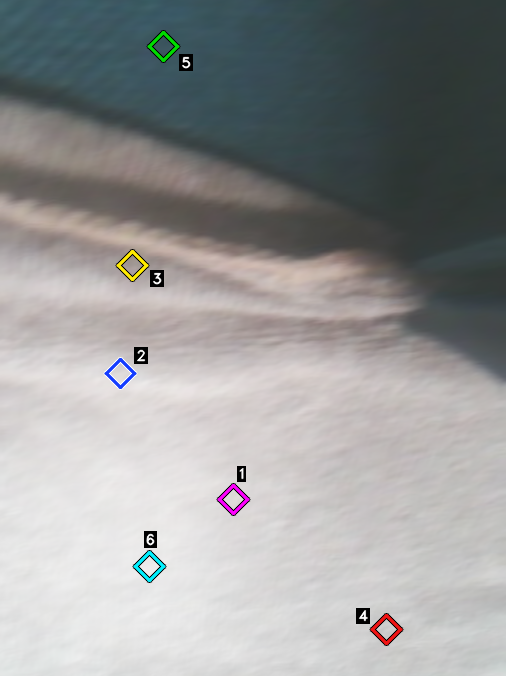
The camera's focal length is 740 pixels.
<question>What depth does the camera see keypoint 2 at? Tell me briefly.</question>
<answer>The depth is 11.8 centimetres.</answer>
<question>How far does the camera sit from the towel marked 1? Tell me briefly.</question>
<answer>That's 13.9 centimetres.</answer>
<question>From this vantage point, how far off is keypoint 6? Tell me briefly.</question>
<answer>Depth: 14.4 centimetres.</answer>
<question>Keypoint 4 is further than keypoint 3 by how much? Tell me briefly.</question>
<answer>Close to 6.8 centimetres.</answer>
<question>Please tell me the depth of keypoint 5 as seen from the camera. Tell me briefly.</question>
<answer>Roughly 9.2 centimetres.</answer>
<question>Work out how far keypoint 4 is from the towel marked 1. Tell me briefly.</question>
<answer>Roughly 6.1 centimetres.</answer>
